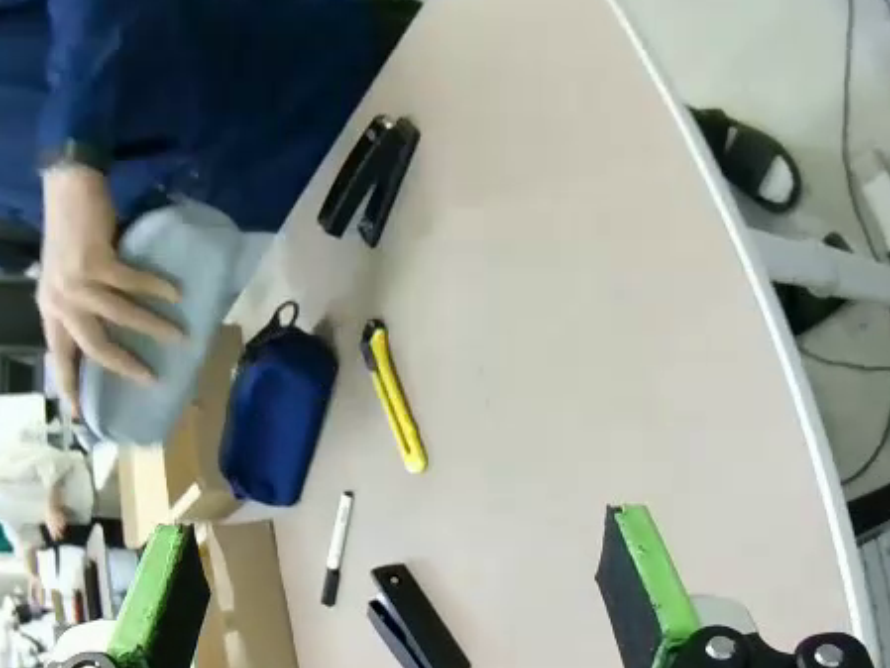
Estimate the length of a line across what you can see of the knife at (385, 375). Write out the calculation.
Physical span ≈ 14.2 cm
Endpoints: (368, 321), (416, 472)
Span in the image = sqrt((416 - 368)^2 + (472 - 321)^2) = 158 px
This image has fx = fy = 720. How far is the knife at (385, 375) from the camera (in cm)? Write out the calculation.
Distance from the camera = focal length * physical span / span in the image = 720 * 14.2 / 158 = 64.7 cm
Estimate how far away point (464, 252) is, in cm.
53.6
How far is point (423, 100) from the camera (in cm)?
58.5
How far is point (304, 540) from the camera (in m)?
0.80
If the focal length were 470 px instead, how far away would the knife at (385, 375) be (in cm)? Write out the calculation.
Distance from the camera = focal length * physical span / span in the image = 470 * 14.2 / 158 = 42.2 cm
